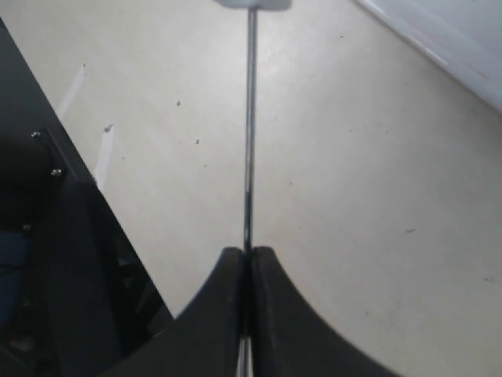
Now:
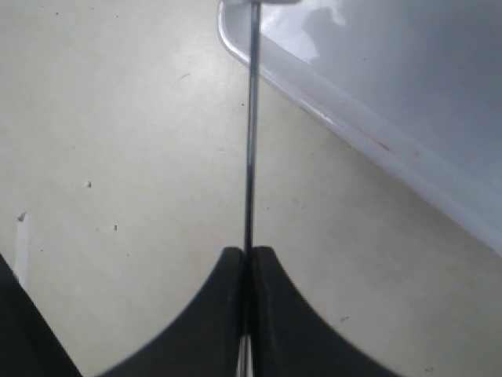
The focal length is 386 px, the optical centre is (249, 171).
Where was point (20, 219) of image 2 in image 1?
[107, 130]
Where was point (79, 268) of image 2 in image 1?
[157, 175]
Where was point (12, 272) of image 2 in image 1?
[92, 174]
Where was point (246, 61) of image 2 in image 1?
out of view
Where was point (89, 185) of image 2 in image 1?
[178, 104]
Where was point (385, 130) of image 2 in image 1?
[486, 63]
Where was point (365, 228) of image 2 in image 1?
[449, 151]
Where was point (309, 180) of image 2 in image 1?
[398, 106]
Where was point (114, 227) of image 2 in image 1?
[196, 141]
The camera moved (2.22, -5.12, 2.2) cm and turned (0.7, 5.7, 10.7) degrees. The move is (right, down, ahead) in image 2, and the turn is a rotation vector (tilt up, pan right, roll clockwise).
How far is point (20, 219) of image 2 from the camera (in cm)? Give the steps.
In image 1: (107, 130)
Lens distortion: small
Without the rotation = (107, 130) rotated by (-0.7, -5.7, -10.7) degrees = (57, 165)
Disparity in y = 165 - 219 = -54 px
Pixels from centre = 165 - 171 = -6 px
Depth = (focal length * move down - pixels from centre * move ahead) / disparity = (386 * (-5.12) - (-6) * 2.2) / (-54) = (-1976.32 - (-13.2)) / (-54) = -1963.12 / (-54) = 36.4 cm
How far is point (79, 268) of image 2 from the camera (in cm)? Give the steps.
In image 1: (157, 175)
Lens distortion: small
Without the rotation = (157, 175) rotated by (-0.7, -5.7, -10.7) degrees = (118, 201)
Disparity in y = 201 - 268 = -67 px
Pixels from centre = 201 - 171 = 30 px
Depth = (focal length * move down - pixels from centre * move ahead) / disparity = (386 * (-5.12) - 30 * 2.2) / (-67) = (-1976.32 - 66) / (-67) = -2042.32 / (-67) = 30.5 cm
